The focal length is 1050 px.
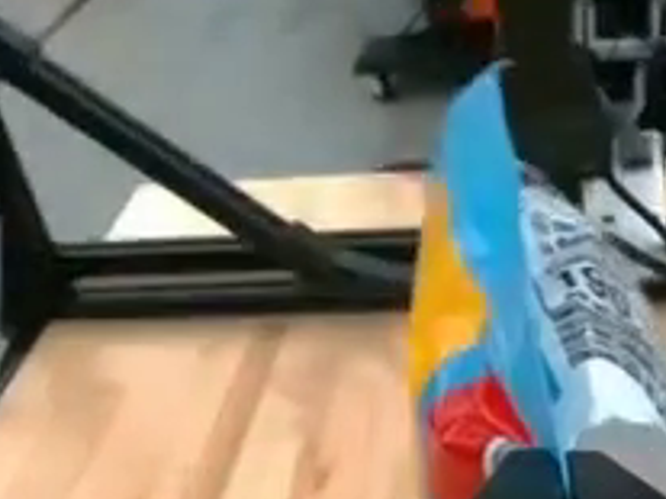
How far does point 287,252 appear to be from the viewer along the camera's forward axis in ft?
2.310

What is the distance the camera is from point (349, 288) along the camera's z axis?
70.7cm

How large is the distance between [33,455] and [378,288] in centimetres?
24.1

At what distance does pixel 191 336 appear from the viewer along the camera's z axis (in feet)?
2.396

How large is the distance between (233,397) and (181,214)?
232mm

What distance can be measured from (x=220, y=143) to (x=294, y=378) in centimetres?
217.5

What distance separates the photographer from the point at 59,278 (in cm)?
77.0

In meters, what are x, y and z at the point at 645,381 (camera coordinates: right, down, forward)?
(0.037, 0.016, 0.119)

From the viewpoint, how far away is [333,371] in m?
0.669

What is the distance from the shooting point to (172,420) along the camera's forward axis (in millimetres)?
658

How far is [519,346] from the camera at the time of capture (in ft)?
0.393

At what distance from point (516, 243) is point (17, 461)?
582 millimetres

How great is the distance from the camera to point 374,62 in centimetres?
289.7

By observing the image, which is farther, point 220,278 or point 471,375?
point 220,278

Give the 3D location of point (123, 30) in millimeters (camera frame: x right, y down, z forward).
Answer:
(-683, -723, 3620)

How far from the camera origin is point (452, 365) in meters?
0.130

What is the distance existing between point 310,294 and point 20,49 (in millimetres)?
237

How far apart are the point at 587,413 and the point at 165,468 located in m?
0.539

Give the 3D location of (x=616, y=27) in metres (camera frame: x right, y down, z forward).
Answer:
(0.612, -0.475, 2.210)
